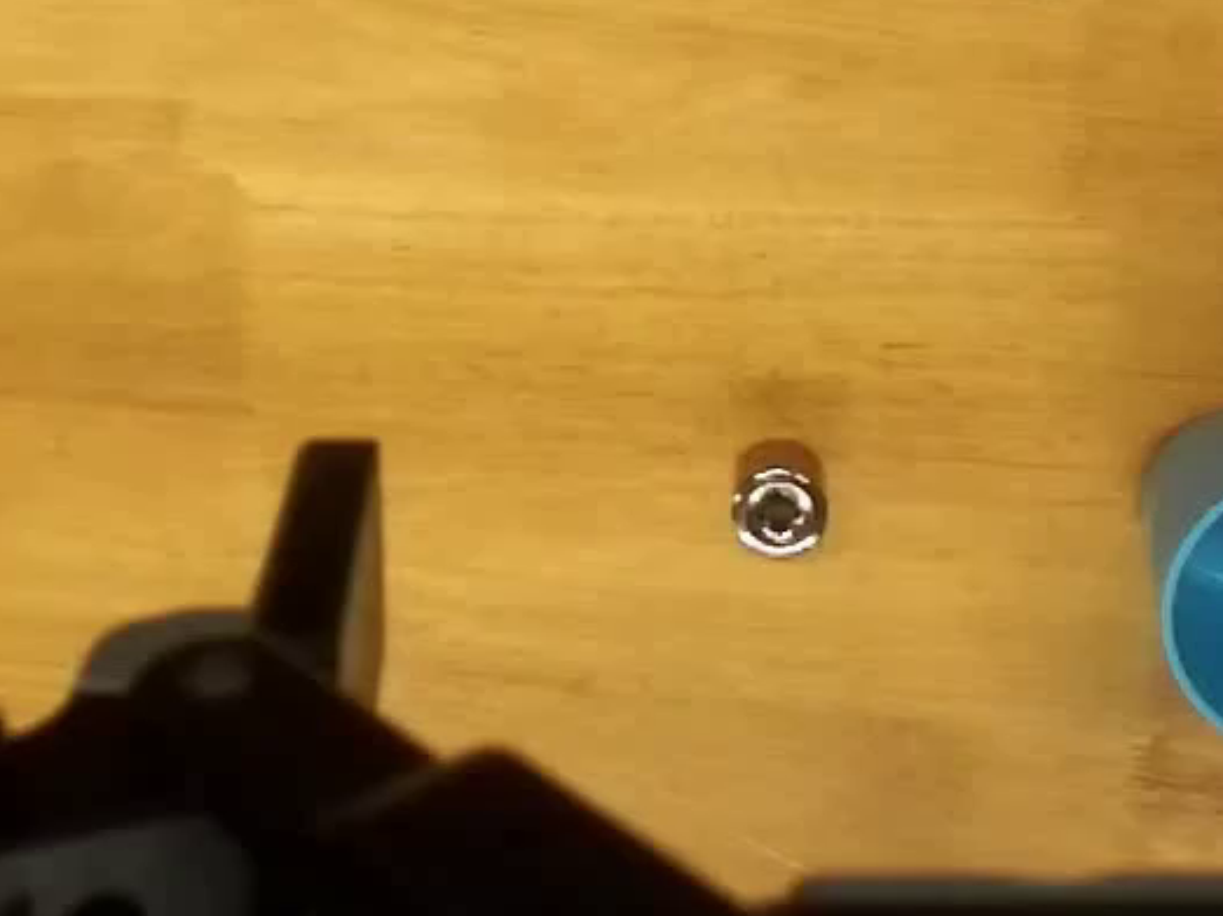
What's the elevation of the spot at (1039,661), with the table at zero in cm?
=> 0.0 centimeters
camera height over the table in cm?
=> 48.5 centimeters
